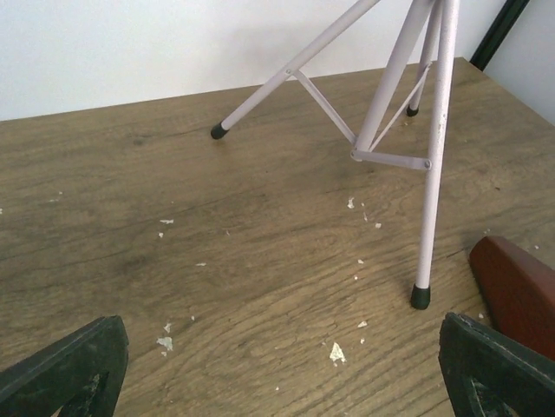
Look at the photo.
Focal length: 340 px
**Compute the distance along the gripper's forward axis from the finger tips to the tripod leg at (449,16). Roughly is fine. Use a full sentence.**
Measured along the approach axis, the fingertips are short of the tripod leg at (449,16) by 25 cm.

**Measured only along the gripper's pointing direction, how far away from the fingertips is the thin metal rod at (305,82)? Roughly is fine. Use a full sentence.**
To be level with the thin metal rod at (305,82), the gripper must still advance 37 cm.

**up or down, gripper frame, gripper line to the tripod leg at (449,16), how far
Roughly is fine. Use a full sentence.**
On the wrist cam picture, the tripod leg at (449,16) is away from where the fingers aim, vertically, by 10 cm up.

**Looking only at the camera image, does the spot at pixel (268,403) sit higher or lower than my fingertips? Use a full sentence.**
The spot at pixel (268,403) is lower in the camera image.

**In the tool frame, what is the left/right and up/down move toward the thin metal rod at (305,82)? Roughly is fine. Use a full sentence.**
To line the gripper up with the thin metal rod at (305,82) in its own frame, it should move 3 cm right and 4 cm up.

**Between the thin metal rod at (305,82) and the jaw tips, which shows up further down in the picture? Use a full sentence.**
In the picture, the jaw tips appear further down.

